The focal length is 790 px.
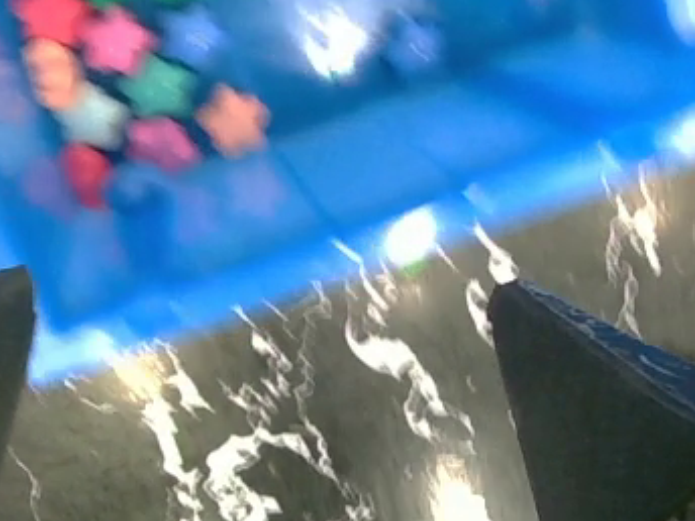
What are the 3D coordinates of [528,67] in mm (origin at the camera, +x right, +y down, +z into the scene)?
(67, -72, 293)

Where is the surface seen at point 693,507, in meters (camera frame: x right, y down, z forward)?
(0.036, 0.026, 0.088)

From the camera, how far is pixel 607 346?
0.113m

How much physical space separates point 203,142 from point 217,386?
0.109 m

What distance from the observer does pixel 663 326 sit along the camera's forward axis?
381 mm

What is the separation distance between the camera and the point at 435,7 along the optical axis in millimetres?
295

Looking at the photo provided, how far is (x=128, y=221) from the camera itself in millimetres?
268

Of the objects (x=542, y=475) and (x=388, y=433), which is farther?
(x=388, y=433)

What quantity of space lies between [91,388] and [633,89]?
23.4cm

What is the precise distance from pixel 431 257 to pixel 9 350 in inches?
8.96

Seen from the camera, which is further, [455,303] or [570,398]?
[455,303]

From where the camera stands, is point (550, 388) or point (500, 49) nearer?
point (550, 388)

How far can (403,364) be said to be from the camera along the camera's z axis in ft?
1.164

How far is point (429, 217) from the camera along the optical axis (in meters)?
0.234

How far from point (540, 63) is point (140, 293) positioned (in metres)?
0.169

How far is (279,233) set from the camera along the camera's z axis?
0.242 m

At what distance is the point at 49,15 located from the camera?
0.828ft
